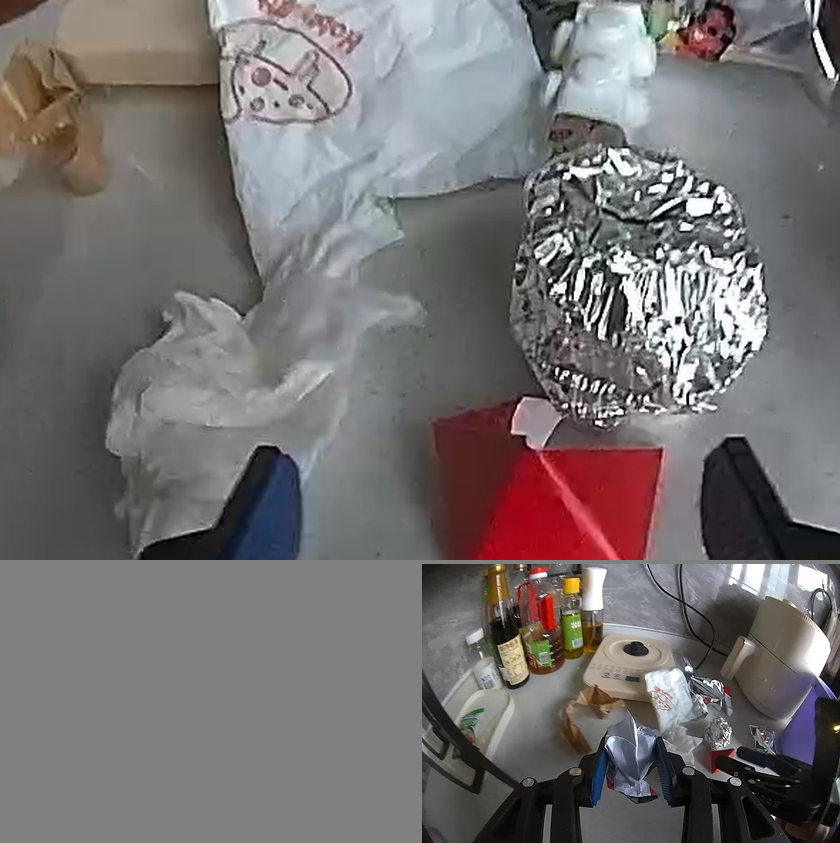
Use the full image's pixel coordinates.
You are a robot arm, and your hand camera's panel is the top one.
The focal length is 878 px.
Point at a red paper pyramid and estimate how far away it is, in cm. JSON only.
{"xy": [549, 509], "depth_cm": 12.9}
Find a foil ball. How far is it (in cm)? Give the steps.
Pixel: (641, 295)
Endpoints: (610, 144), (658, 415)
Apparent span = √((658 − 610)² + (415 − 144)²) = 275 px
Physical span ≈ 4.9 cm
Distance = focal length × physical span ÷ apparent span = 878 × 4.9 ÷ 275 = 15.6 cm
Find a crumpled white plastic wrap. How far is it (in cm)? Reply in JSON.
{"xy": [243, 381], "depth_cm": 17.7}
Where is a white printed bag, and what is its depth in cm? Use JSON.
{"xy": [356, 53], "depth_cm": 20.8}
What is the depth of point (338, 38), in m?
0.209
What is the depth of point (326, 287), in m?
0.184
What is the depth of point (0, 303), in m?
0.234
